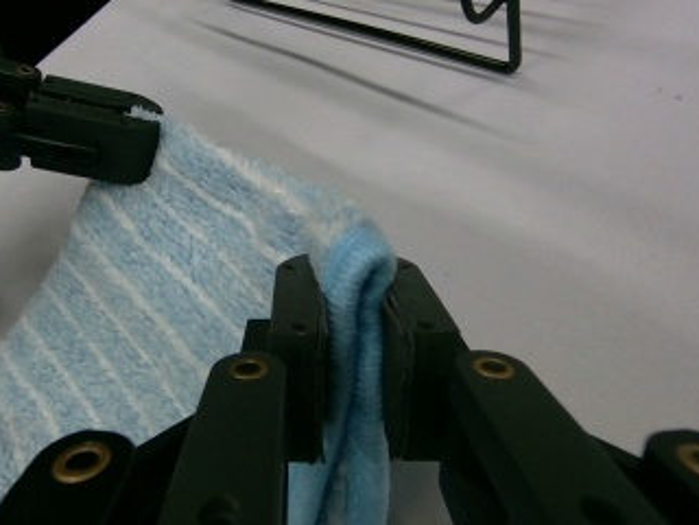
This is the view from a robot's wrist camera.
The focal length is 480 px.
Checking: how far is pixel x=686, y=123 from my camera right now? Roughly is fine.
roughly 0.16 m

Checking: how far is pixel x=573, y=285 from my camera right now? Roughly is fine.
roughly 0.14 m

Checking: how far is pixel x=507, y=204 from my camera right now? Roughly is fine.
roughly 0.16 m

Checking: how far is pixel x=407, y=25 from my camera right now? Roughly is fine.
roughly 0.22 m

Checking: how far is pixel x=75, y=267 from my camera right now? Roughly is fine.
roughly 0.18 m

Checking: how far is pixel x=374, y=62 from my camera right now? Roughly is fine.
roughly 0.22 m

